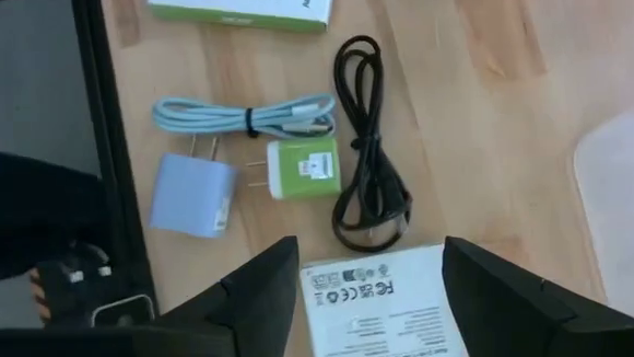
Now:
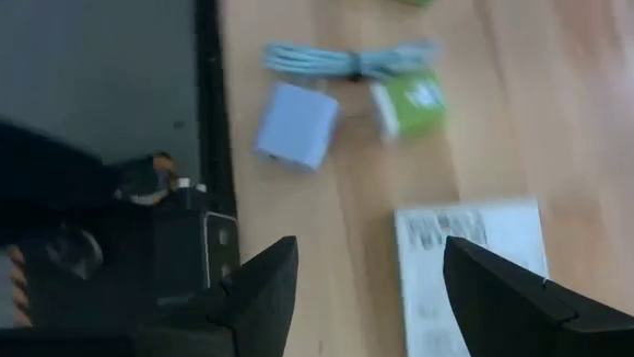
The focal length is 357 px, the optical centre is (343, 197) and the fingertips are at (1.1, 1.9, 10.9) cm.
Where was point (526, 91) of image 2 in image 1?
[436, 123]
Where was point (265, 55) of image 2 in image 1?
[158, 117]
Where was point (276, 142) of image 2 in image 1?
[167, 218]
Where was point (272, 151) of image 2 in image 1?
[165, 227]
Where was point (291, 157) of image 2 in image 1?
[185, 230]
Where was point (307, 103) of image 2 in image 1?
[195, 172]
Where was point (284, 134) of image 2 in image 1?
[176, 208]
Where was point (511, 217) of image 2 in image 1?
[415, 265]
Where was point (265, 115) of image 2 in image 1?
[155, 190]
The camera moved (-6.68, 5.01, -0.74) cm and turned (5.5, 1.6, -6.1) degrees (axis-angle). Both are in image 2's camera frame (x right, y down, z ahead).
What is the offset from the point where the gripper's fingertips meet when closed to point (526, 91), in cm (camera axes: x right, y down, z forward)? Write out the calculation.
Match in image 1: (436, 123)
Lens distortion: small
Corrected for the turn = (436, 123) rotated by (-5.5, -1.6, 6.1) degrees = (430, 168)
Shift in x = 430 - 526 = -96 px
Pixels from centre = 430 - 343 = 87 px
Depth = (focal length * move right - pixels from centre * move ahead) / shift = (357 * (-6.68) - 87 * (-0.74)) / (-96) = (-2384.76 - (-64.38)) / (-96) = -2320.38 / (-96) = 24.2 cm
Right of the camera = (x - centre x) * depth / focal length = (526 - 343) * 24.2 / 357 = 12.4 cm
Down from the camera = (y - centre y) * depth / focal length = (91 - 197) * 24.2 / 357 = -7.2 cm
Offset = (right, down, depth) - fingertips = (12.4, -7.2, 24.2) - (1.1, 1.9, 10.9) = (11.3, -9.1, 13.3) cm
Between the fingers? no
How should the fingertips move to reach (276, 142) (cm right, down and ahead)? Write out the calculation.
Match in image 1: (167, 218)
Lens distortion: small
Corrected for the turn = (167, 218) rotated by (-5.5, -1.6, 6.1) degrees = (150, 233)
Shift in x = 150 - 276 = -126 px
Pixels from centre = 150 - 343 = -193 px
Depth = (focal length * move right - pixels from centre * move ahead) / shift = (357 * (-6.68) - (-193) * (-0.74)) / (-126) = (-2384.76 - 142.82) / (-126) = -2527.58 / (-126) = 20.1 cm
Right of the camera = (x - centre x) * depth / focal length = (276 - 343) * 20.1 / 357 = -3.8 cm
Down from the camera = (y - centre y) * depth / focal length = (142 - 197) * 20.1 / 357 = -3.1 cm
Offset = (right, down, depth) - fingertips = (-3.8, -3.1, 20.1) - (1.1, 1.9, 10.9) = (-4.9, -5.0, 9.2) cm
Between the fingers? no
